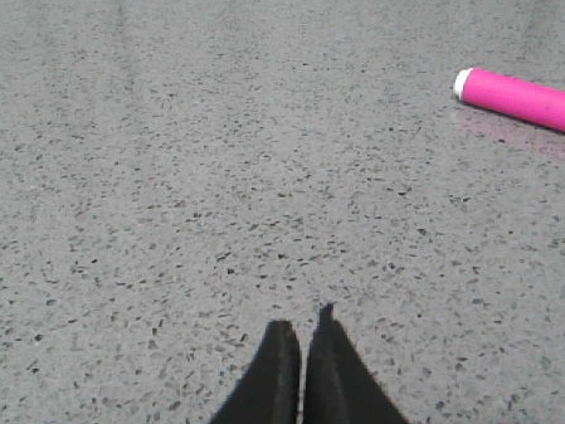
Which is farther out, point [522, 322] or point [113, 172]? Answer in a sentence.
Looking at point [522, 322] and point [113, 172], the one further back is point [113, 172].
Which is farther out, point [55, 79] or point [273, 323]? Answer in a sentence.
Looking at point [55, 79] and point [273, 323], the one further back is point [55, 79].
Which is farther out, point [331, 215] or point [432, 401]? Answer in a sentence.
Looking at point [331, 215] and point [432, 401], the one further back is point [331, 215].
